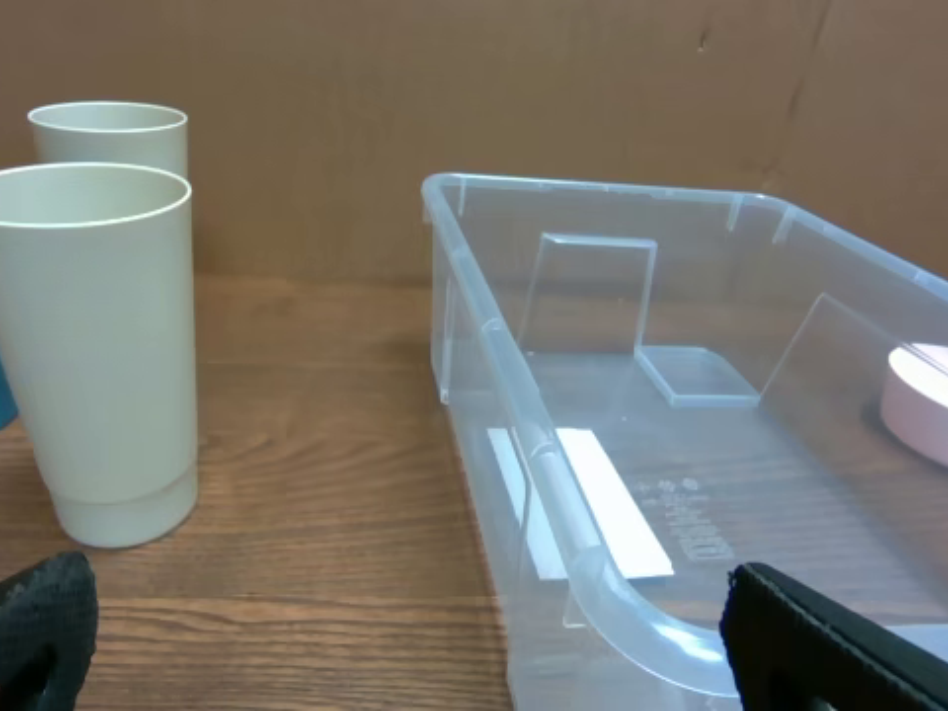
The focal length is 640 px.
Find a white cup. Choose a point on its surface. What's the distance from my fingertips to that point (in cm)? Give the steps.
Where the fingertips would meet: pixel (409, 584), depth ~ 9.5 cm
White cup: pixel (72, 228), depth ~ 22.3 cm
Forward = object depth - fingertip depth = 22.3 - 9.5 = 12.8 cm
Right of the fingertips ~ -11.9 cm
Down from the fingertips ~ -7.9 cm
Straight-line distance = sqrt(forward**2 + right**2 + down**2) = sqrt(12.8**2 + (-11.9)**2 + (-7.9)**2) = 19.2 cm
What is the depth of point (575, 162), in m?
0.571
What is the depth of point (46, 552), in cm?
30.5
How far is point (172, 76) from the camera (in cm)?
51.7
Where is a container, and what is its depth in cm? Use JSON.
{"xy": [674, 324], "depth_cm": 51.4}
